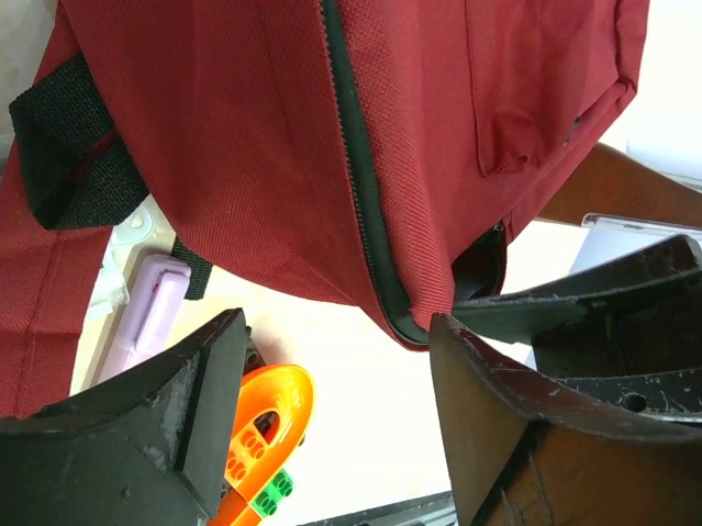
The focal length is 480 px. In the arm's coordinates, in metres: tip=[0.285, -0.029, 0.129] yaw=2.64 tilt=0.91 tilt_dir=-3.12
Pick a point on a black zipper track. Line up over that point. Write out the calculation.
Black zipper track: at (347, 93)
Spot straight below the gripper: (147, 230)
Error right in the picture ≈ -0.008 m (as if seen from straight overhead; perspective puts the point's pixel right of the landing spot)
Error up in the picture ≈ 0.070 m
Picture right, in the arm's axes = (cos(yaw), sin(yaw)) = (cos(2.64), sin(2.64)) = (-0.877, 0.481)
Picture up, in the arm's axes = (-sin(yaw), cos(yaw)) = (-0.481, -0.877)
Move = error right · picture right + error up · picture up = -0.008 · (-0.877, 0.481) + 0.070 · (-0.481, -0.877) = (-0.027, -0.065) m
Goal = tip + move = (0.285, -0.029) + (-0.027, -0.065) = (0.258, -0.094) m
Distance to move = √((-0.027)² + (-0.065)²) = 0.070 m
Lined up already (within 0.02 m)? 0.070 ≥ 0.02, so no
